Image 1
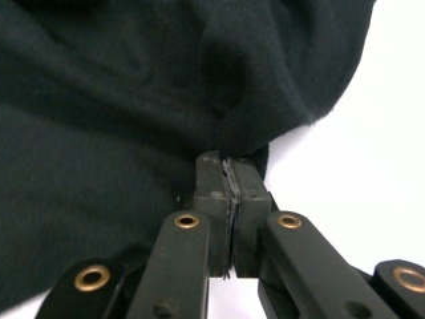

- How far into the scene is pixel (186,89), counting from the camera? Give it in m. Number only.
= 0.125
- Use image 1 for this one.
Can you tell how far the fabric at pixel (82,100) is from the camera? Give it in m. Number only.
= 0.122
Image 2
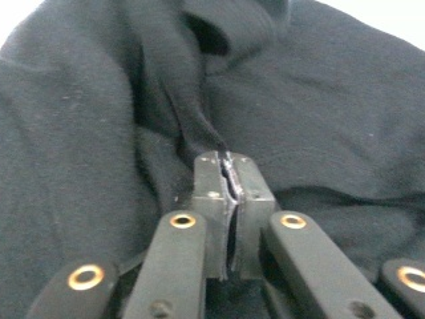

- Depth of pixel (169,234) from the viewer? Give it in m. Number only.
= 0.070
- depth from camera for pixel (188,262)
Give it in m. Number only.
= 0.061
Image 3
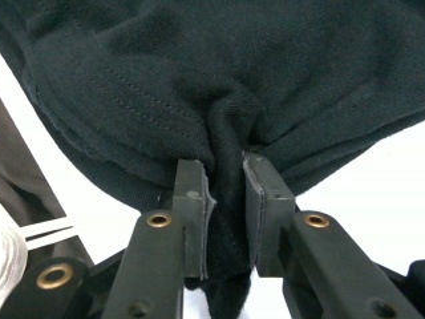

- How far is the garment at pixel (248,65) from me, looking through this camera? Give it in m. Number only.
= 0.124
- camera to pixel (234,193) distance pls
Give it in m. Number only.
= 0.098
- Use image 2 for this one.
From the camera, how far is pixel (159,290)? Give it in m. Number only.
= 0.053
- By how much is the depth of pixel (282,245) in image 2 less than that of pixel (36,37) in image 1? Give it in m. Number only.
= 0.056
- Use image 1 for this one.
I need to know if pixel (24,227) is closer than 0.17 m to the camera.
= Yep.
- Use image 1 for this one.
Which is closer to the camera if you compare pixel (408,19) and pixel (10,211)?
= pixel (10,211)
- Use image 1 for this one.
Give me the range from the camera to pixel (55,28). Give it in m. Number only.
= 0.138
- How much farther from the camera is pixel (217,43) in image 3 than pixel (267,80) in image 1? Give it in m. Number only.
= 0.026
